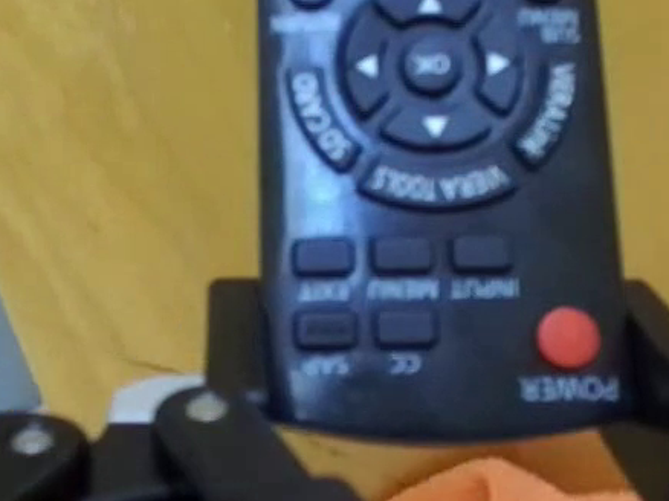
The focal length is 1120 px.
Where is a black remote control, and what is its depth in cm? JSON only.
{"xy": [443, 269], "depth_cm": 14.9}
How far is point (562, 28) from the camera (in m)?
0.156
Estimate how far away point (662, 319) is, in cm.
15.0
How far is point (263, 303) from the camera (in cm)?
15.1
